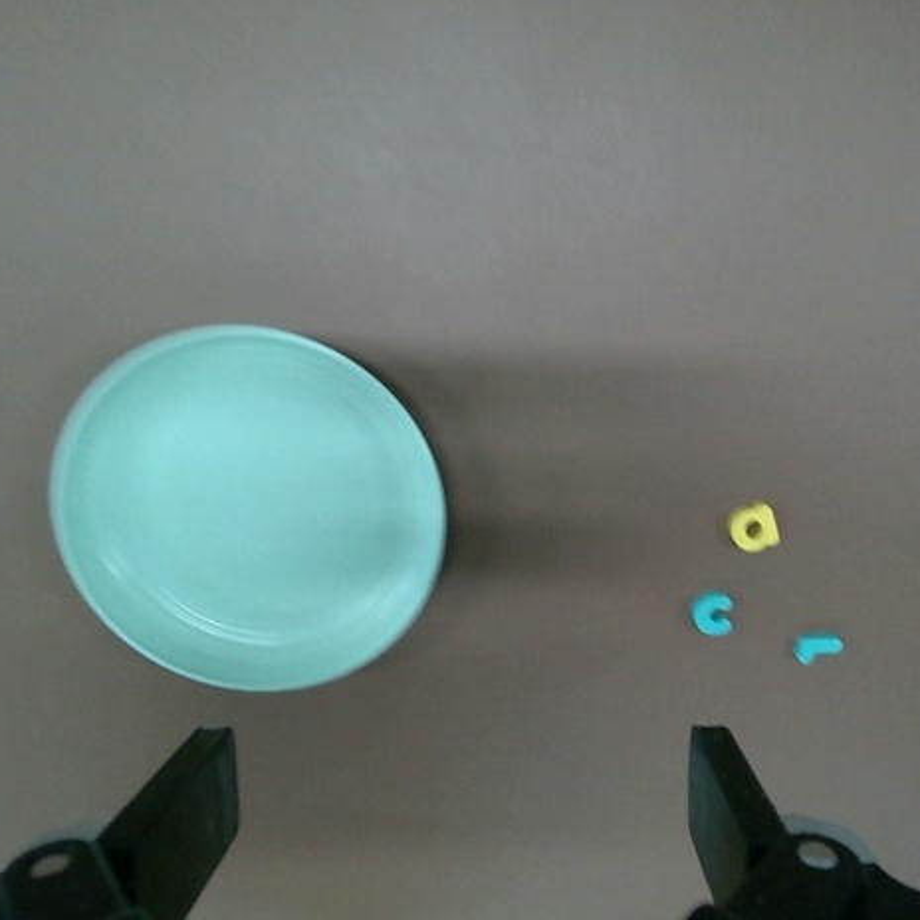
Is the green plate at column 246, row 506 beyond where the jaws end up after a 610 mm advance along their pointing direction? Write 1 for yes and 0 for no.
0
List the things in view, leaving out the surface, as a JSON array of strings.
["turquoise plate", "yellow letter a", "blue letter c", "blue letter r", "two black gripper fingers"]
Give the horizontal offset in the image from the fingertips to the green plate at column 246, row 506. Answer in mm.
The side-to-side move that centers the gripper on the green plate at column 246, row 506 is 135 mm left.
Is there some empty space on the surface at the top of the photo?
Yes, the top of the photo shows only bare surface.
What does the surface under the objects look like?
It is a plain, smooth, grey-brown surface with soft shadows on it.
